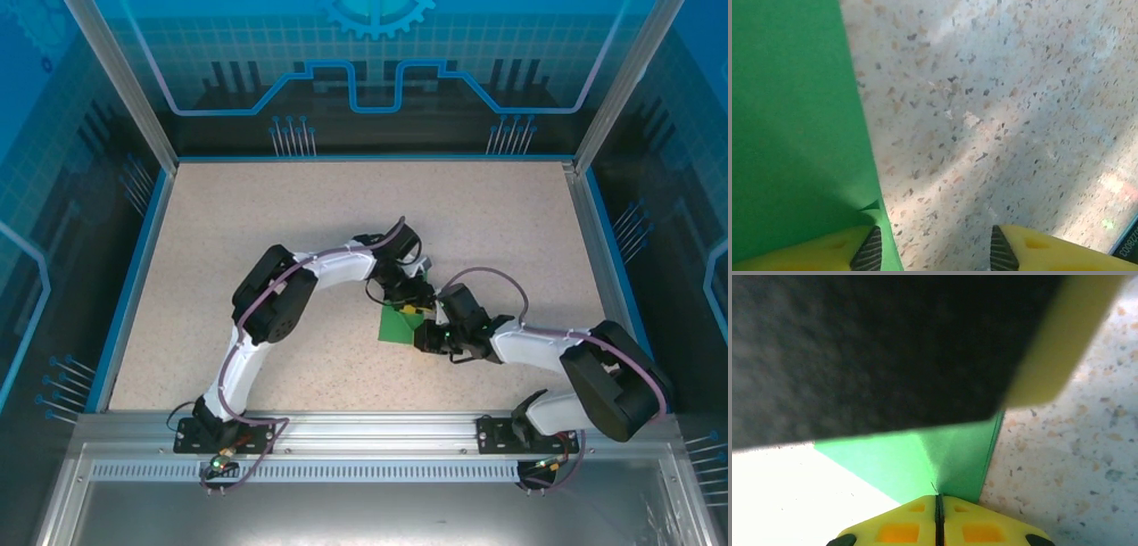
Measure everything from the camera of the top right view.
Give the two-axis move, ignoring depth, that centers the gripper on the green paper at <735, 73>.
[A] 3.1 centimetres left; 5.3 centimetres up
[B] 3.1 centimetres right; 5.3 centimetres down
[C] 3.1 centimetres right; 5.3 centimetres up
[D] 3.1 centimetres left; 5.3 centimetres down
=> A
